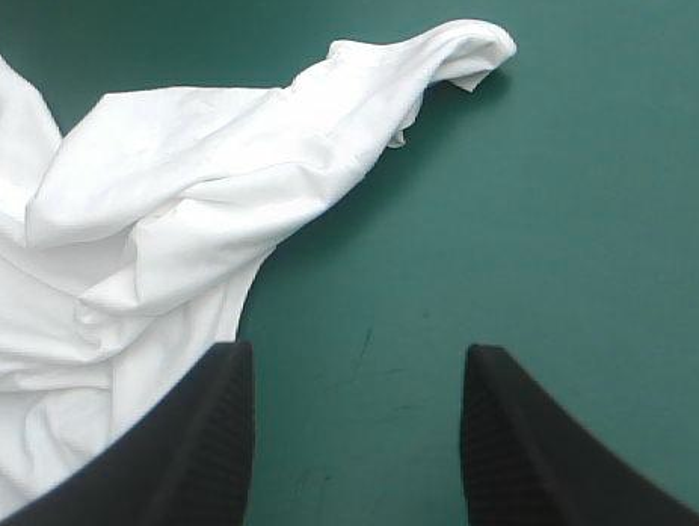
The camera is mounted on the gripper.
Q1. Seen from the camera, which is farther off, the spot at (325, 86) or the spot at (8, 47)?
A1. the spot at (8, 47)

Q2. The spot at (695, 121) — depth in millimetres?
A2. About 467mm.

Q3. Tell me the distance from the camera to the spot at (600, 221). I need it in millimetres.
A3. Around 456mm.

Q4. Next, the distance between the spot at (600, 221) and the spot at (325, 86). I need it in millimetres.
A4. Roughly 192mm in a straight line.

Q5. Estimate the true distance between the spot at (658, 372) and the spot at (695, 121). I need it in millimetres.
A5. The distance is about 162mm.

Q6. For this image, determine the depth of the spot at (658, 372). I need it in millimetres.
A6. About 425mm.

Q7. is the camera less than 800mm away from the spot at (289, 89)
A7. Yes

